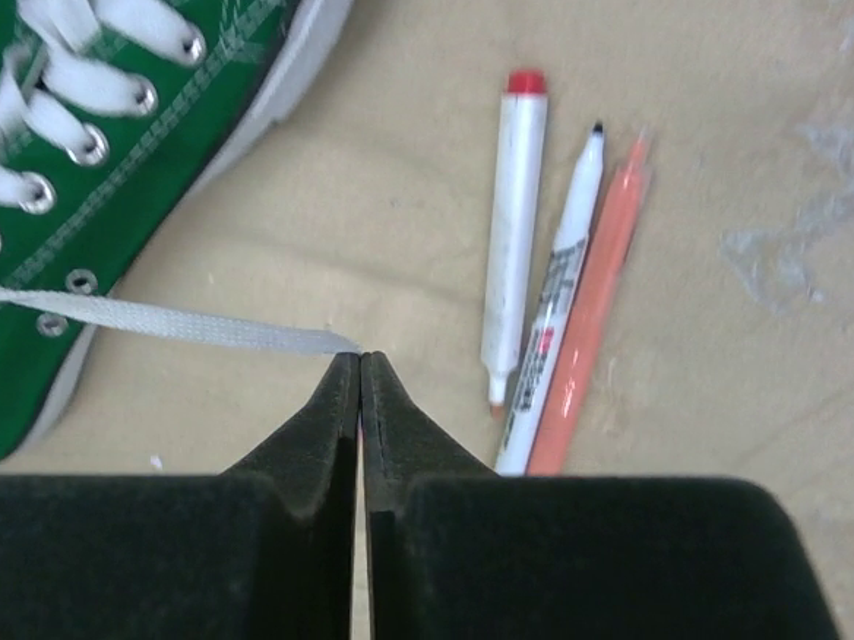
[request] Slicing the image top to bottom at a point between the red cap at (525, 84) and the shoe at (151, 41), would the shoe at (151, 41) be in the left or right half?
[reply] left
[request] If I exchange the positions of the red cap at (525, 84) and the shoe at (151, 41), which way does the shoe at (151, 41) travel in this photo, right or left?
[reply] right
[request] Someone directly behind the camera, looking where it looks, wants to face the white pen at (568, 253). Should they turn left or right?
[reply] right
